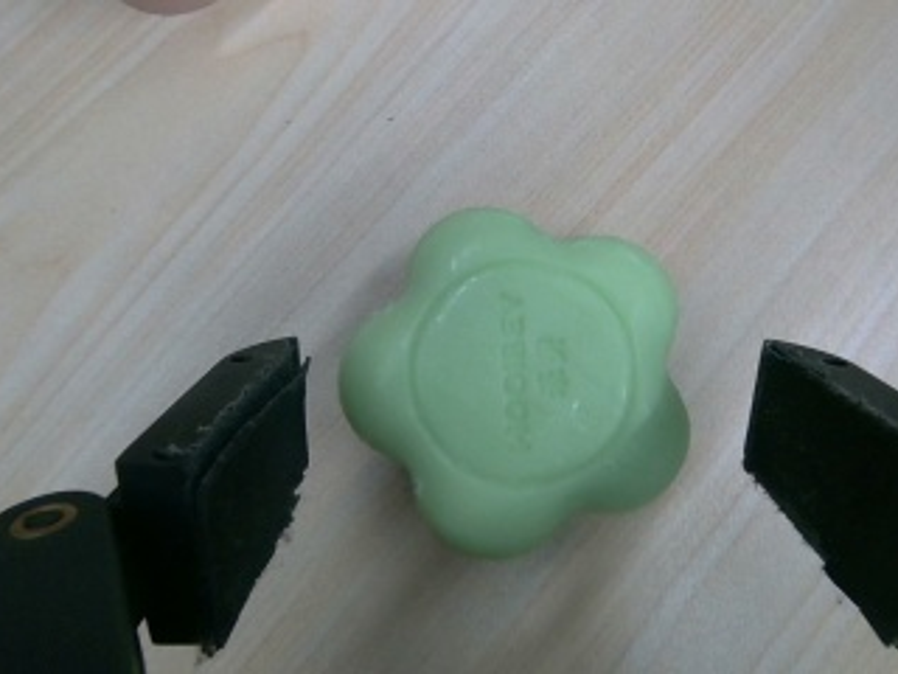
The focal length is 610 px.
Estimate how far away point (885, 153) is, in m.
0.147
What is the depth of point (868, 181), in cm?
14.6
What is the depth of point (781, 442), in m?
0.089
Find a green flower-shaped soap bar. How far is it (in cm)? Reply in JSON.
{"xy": [509, 391], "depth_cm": 10.2}
